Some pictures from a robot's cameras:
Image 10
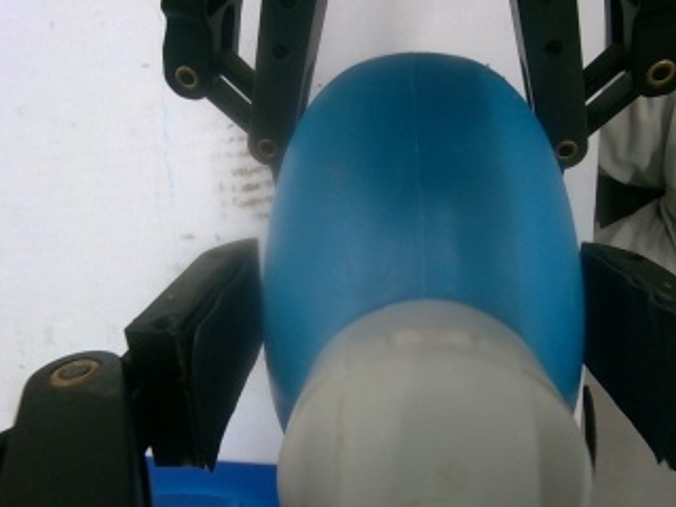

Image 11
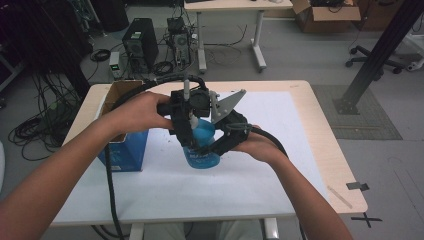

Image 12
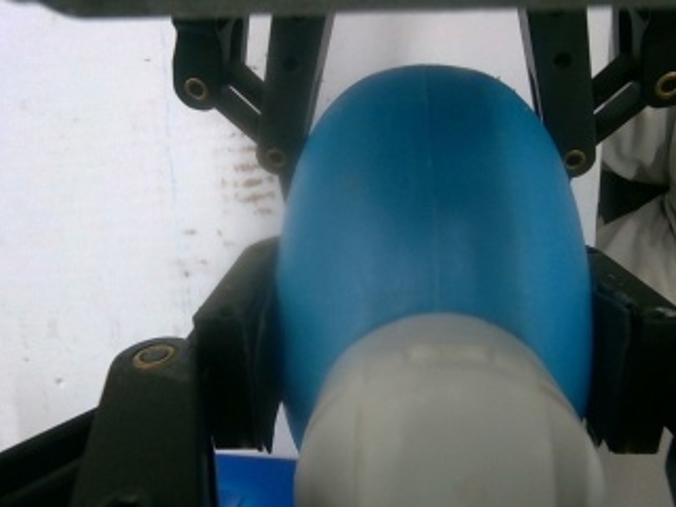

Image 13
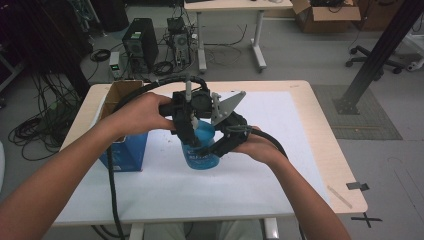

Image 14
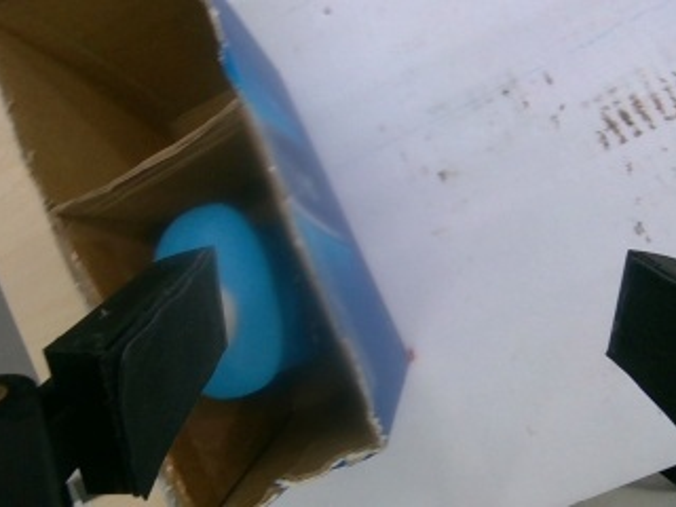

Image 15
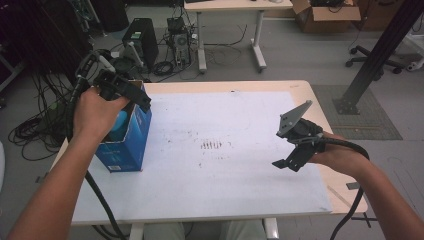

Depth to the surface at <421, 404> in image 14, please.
Depth: 33.6 cm.

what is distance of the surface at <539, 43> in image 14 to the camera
Looks like 32.3 cm.

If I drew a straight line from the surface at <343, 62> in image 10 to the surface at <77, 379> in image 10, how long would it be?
The distance is about 28.0 cm.

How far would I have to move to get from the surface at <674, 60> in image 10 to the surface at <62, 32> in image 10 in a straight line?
About 39.2 cm, straight-line.

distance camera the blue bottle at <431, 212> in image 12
That's 6.4 cm.

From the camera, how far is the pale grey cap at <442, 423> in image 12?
5.2 cm, roughly.

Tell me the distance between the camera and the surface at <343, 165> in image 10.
6.5 cm.

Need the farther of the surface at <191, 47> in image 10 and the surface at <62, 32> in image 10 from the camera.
It's the surface at <62, 32> in image 10.

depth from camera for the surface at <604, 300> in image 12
Roughly 7.3 cm.

